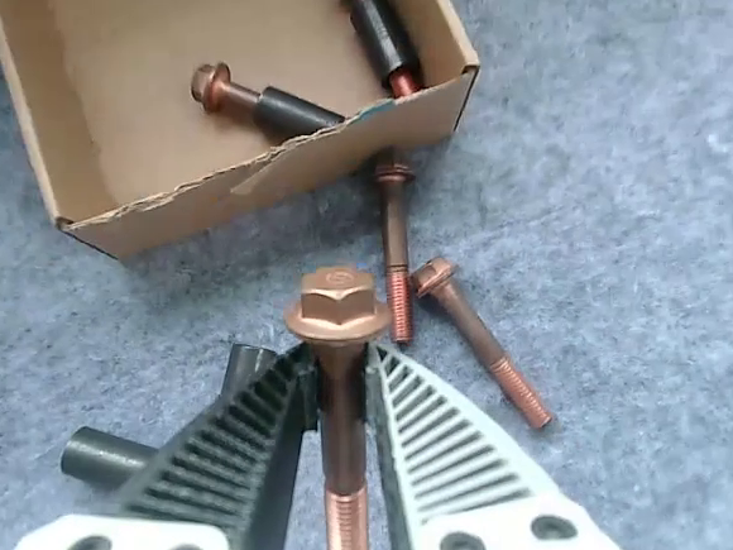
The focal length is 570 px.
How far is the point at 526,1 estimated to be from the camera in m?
0.256

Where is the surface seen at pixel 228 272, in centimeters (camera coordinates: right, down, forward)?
(-5.7, -0.1, 23.3)

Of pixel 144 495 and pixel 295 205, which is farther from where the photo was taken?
pixel 295 205

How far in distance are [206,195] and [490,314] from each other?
0.388 feet

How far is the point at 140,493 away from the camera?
0.084 meters

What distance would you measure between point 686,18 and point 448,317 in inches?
6.74

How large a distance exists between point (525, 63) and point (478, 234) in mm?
80

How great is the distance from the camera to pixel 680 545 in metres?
0.210

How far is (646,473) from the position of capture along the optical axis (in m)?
0.215

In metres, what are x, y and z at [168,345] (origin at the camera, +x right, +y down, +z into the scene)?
(-0.079, 0.028, 0.227)

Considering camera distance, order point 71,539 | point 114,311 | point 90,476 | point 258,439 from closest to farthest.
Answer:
point 71,539, point 258,439, point 90,476, point 114,311

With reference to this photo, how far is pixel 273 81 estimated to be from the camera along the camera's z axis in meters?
0.248

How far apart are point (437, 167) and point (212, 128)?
0.321ft

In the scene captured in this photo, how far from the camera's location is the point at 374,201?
0.239 meters

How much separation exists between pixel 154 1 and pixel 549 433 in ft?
0.815

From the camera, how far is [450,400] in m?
0.105

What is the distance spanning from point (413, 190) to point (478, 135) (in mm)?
37

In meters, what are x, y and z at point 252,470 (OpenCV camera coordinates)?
(-0.018, 0.031, 0.091)

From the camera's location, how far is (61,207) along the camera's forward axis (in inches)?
7.33

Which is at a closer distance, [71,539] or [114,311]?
[71,539]

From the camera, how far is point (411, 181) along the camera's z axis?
234 mm

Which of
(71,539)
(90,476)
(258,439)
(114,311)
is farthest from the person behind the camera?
(114,311)

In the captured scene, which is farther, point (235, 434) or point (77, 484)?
point (77, 484)
